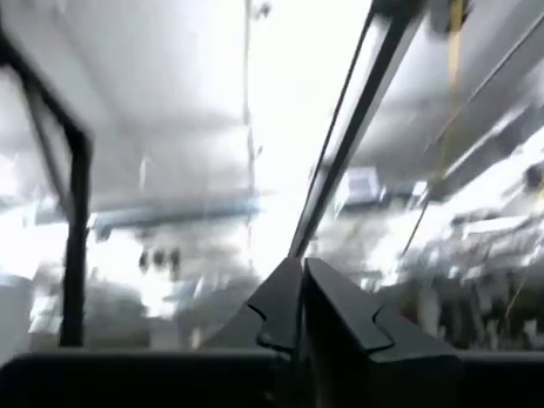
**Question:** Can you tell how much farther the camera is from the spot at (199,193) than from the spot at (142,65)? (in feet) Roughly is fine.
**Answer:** about 5 ft

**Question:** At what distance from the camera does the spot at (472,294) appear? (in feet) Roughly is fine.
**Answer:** about 15 ft

